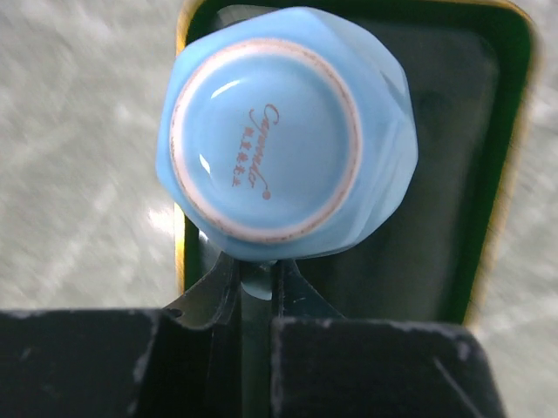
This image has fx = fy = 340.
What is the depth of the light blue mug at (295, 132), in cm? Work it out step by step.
True size ~ 7.0 cm
Opposite edges: (158, 152), (412, 116)
Size in pixels = sqrt((412 - 158)**2 + (152 - 116)**2) = 257 px
Depth = focal length * true size / size in pixels = 340 * 7.0 / 257 = 9.3 cm
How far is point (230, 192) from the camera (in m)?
0.09
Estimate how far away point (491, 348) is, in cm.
24.4
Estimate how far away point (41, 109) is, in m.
0.19
